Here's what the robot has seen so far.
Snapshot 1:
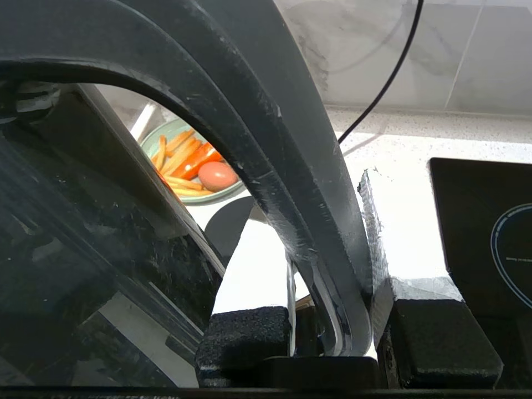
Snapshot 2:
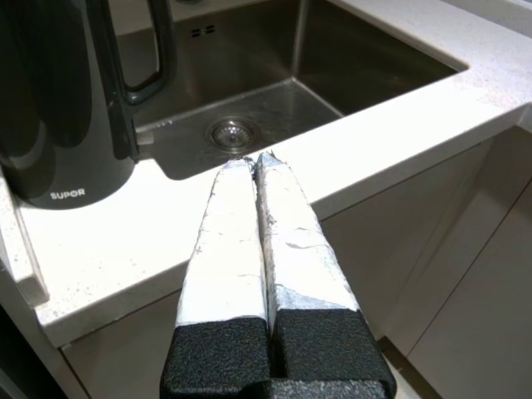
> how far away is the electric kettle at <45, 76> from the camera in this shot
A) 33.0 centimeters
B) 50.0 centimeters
A
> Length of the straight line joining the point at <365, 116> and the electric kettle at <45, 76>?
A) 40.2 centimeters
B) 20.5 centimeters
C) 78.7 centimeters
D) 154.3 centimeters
A
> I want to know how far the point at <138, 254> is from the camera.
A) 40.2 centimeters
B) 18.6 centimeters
A
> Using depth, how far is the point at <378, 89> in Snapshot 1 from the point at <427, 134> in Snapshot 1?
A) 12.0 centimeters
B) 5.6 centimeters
A
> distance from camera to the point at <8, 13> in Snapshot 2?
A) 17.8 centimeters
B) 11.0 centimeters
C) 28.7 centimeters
C
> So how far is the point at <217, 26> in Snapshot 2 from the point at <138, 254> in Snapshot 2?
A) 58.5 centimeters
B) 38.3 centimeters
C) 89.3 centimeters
A
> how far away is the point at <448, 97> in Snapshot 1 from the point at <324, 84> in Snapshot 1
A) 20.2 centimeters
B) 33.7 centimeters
A
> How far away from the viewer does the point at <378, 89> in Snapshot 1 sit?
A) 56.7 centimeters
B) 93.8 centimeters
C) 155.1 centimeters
A
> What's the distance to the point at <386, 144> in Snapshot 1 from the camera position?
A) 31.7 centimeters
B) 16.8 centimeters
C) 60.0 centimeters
C
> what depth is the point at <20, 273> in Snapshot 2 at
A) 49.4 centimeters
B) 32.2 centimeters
B
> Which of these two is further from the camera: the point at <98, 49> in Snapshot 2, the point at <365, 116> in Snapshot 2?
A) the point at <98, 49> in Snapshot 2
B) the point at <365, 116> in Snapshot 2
B
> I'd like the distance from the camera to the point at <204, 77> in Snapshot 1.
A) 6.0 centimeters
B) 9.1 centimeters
A
